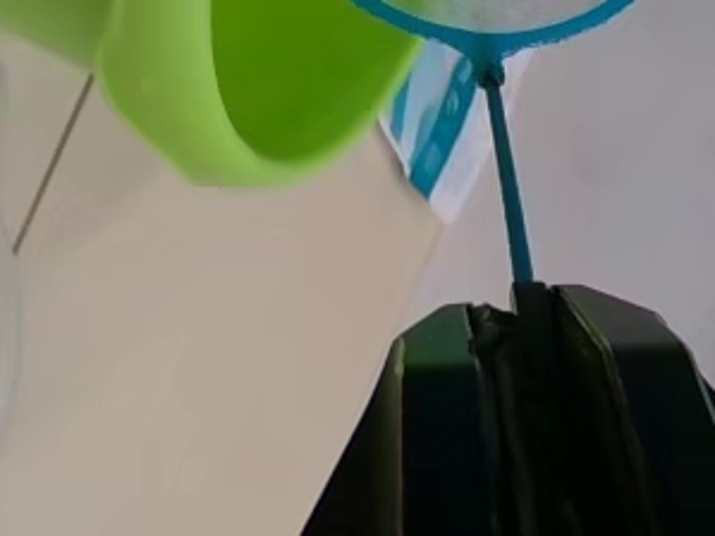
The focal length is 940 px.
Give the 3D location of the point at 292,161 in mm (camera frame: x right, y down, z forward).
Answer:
(-14, -24, 214)

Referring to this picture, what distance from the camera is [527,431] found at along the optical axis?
73 mm

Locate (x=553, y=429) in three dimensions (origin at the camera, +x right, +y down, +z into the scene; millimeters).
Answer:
(16, 13, 73)

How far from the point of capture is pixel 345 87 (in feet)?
0.780

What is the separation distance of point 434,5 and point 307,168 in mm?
55

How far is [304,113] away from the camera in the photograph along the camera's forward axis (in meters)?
0.232

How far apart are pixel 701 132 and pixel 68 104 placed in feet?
1.637

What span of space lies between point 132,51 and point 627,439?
0.138m

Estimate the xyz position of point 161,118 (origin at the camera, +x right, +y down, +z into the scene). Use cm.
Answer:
(-3.7, -2.9, 18.5)

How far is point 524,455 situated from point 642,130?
2.103 ft

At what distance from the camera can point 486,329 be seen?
0.083 m

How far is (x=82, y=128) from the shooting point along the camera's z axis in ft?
0.985

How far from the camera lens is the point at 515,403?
0.247ft

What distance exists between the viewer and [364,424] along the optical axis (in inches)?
2.79

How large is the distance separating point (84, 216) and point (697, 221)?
472 mm

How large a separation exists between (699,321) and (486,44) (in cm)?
51.9

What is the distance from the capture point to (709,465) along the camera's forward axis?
62 millimetres

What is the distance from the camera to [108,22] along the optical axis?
0.179 meters
